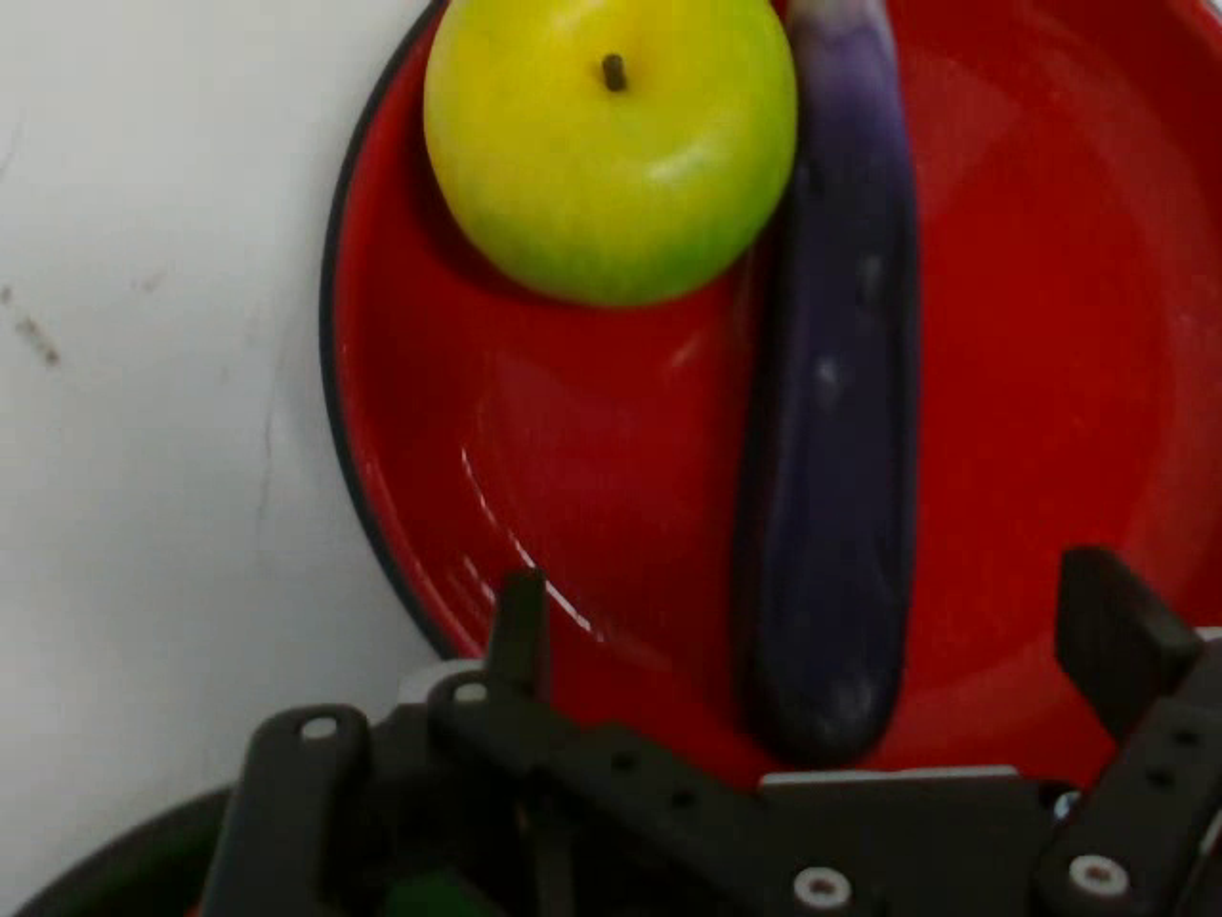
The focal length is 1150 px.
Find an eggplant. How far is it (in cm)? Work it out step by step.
Location: (842, 421)
Opposite edges: (754, 379), (920, 387)
Size in pixels = √((920 - 754)² + (387 - 379)²) = 166 px
Physical size ≈ 3.5 cm
Distance from the camera = focal length × physical size / size in pixels = 1150 × 3.5 / 166 = 24.2 cm
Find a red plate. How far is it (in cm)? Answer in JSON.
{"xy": [1072, 285], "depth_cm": 29.0}
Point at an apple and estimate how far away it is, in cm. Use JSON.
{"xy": [613, 146], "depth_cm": 23.1}
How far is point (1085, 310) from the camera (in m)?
0.289
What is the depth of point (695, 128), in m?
0.232
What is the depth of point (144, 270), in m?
0.283
